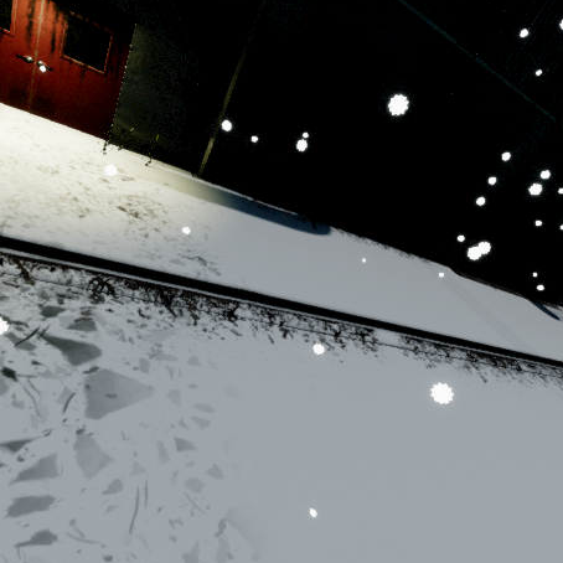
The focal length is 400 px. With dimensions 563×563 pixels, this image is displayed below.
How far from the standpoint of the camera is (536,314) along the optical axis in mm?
13965

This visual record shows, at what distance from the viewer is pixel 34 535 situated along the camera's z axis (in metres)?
2.45

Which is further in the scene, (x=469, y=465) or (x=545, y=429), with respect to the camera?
(x=545, y=429)

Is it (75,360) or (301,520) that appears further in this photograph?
(75,360)

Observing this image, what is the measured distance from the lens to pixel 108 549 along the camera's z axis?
2563 millimetres

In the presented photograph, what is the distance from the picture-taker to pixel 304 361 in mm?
5586

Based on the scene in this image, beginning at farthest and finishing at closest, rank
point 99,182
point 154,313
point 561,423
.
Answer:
1. point 561,423
2. point 99,182
3. point 154,313

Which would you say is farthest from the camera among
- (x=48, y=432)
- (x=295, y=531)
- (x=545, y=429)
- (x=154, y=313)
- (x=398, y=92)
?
(x=398, y=92)

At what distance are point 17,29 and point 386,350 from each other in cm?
868

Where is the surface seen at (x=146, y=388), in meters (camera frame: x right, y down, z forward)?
(-1.36, 1.09, 3.89)

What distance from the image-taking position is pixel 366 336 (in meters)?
6.96

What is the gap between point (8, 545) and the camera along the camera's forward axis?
7.69 feet

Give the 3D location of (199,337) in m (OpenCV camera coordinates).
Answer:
(-1.05, 0.73, 4.95)

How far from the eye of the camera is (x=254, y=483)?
11.6 feet

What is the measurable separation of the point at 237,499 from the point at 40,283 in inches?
127

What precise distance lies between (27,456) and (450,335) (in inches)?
305

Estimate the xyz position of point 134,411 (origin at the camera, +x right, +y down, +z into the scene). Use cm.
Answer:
(-139, 123, 360)

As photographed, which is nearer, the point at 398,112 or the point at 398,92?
the point at 398,112

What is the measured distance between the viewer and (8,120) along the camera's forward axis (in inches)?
283

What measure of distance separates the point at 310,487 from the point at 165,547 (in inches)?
60.5

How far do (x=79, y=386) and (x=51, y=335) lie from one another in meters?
0.72

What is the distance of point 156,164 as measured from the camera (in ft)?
29.2

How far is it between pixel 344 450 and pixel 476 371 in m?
4.94
